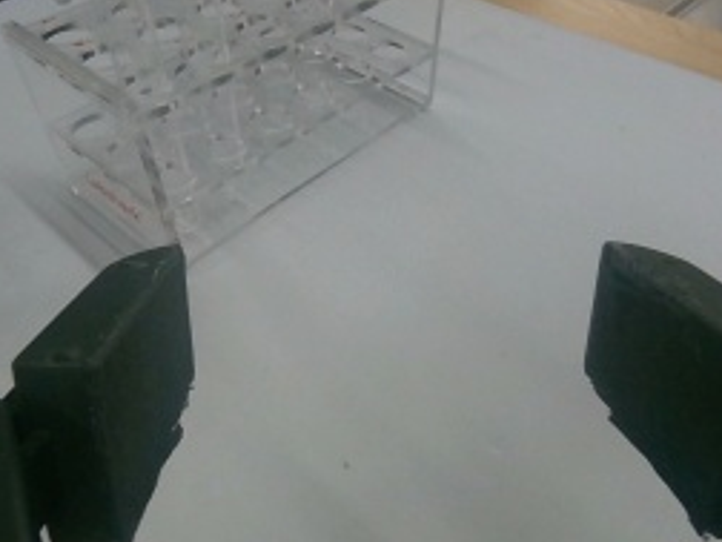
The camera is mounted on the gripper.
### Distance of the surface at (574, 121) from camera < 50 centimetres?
Yes.

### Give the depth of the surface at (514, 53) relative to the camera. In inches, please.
13.6 inches.

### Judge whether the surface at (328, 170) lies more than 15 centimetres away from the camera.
Yes.

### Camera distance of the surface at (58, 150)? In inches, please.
10.2 inches.

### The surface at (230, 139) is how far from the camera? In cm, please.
22.5 centimetres.

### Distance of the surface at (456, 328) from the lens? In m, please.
0.218 metres.

